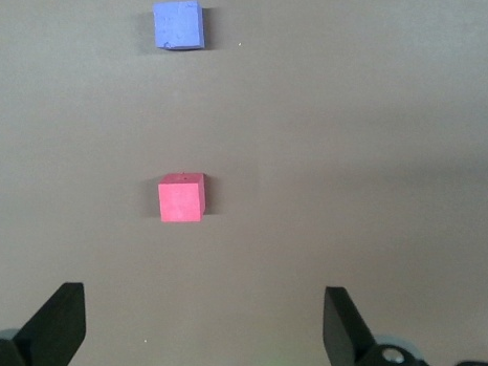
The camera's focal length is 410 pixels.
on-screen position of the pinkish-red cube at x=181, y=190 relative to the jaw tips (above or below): above
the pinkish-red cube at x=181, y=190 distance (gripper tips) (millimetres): 433
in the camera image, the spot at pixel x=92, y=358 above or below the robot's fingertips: below
